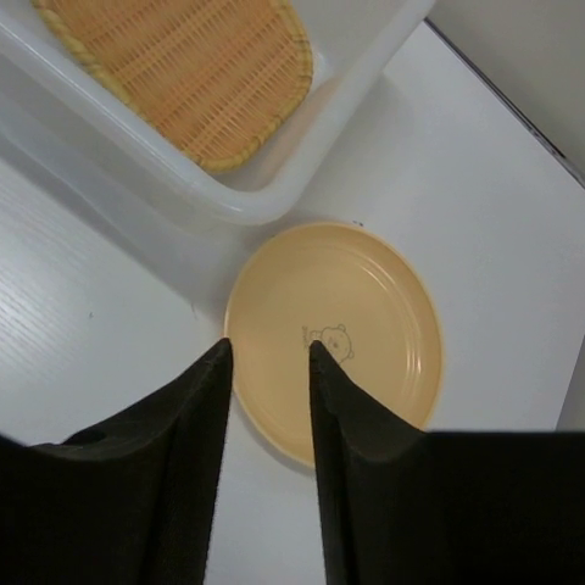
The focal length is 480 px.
Measured from the fingertips, the woven plate at (213, 72) is 30 centimeters away.
Looking down the gripper's axis, the fingertips are behind the plastic bin at (355, 35) by 40 centimeters.
The horizontal offset in the image from the tool tip to the plastic bin at (355, 35) is 7 centimeters right.
To line the gripper up with the round plate at (328, 283), it needs to move 4 centimeters right.
